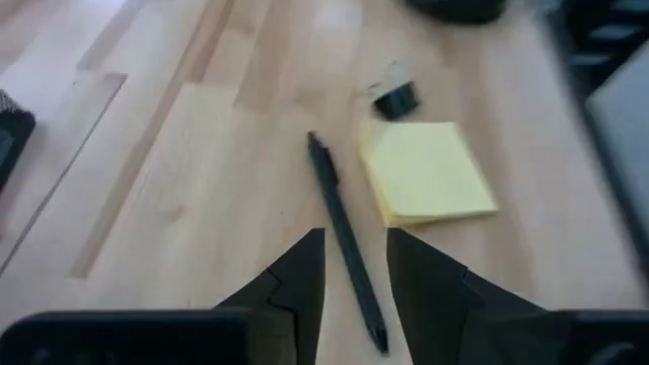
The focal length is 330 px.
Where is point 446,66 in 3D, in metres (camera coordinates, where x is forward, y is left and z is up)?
(0.306, -0.111, 0.111)

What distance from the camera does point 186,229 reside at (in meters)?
0.197

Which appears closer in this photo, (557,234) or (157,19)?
(557,234)

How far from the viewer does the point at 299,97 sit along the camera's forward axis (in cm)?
26.5

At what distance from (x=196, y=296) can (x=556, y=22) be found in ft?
1.468

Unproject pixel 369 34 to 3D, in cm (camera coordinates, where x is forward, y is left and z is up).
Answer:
(32.0, -4.1, 14.7)

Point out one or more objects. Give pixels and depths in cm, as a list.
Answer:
- counter [183, 173]: 21.7 cm
- small black binder clip [394, 99]: 25.5 cm
- dark pen [345, 243]: 19.6 cm

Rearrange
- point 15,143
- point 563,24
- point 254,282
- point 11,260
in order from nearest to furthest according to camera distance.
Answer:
point 254,282
point 11,260
point 15,143
point 563,24

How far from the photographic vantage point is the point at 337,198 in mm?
212

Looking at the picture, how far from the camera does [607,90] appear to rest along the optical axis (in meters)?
0.305

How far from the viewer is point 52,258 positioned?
0.180 metres

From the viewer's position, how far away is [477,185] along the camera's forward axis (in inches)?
8.94

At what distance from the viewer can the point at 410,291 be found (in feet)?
0.274

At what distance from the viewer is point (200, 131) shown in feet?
0.778

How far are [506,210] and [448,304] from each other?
193mm

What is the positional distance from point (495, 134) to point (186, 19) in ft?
0.964

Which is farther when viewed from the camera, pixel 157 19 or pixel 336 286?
pixel 157 19

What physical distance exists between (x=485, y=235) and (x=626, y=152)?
16.4 centimetres
